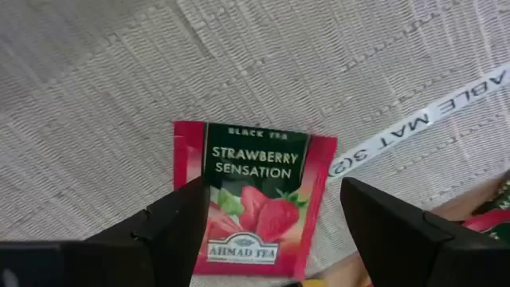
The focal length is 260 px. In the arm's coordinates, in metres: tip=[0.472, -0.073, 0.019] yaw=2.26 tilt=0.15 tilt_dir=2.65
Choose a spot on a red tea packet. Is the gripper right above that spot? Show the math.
Red tea packet: pixel (254, 198)
Going straight down, the gripper lands at: (277, 183)
Error right in the picture ≈ -0.011 m
Error up in the picture ≈ -0.007 m
Picture right, in the arm's axes = (cos(yaw), sin(yaw)) = (cos(2.26), sin(2.26)) = (-0.636, 0.772)
Picture up, in the arm's axes = (-sin(yaw), cos(yaw)) = (-0.772, -0.636)
Move = error right · picture right + error up · picture up = -0.011 · (-0.636, 0.772) + (-0.007) · (-0.772, -0.636) = (0.012, -0.004) m
Goal = tip + move = (0.472, -0.073) + (0.012, -0.004) = (0.484, -0.077) m
Distance to move = √(0.012² + (-0.004)²) = 0.013 m
Lined up (within 0.02 m)? 0.013 < 0.02, so yes
